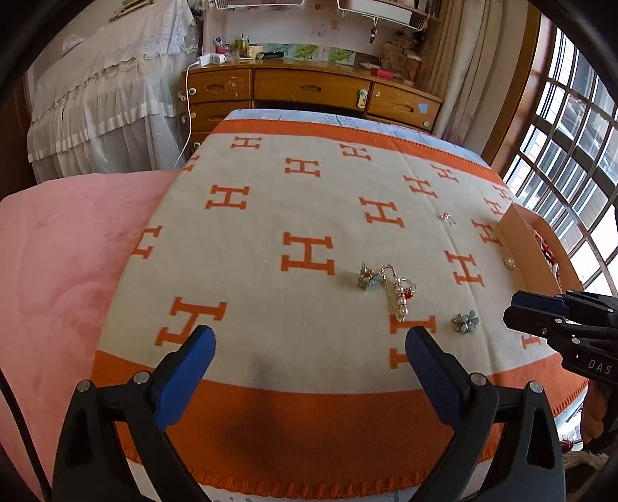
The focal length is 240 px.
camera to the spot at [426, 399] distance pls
13.9 centimetres
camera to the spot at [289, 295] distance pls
18.3 centimetres
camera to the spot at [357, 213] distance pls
25.1 centimetres
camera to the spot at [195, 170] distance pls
27.7 centimetres
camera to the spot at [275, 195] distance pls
25.6 centimetres
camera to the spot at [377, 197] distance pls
27.4 centimetres
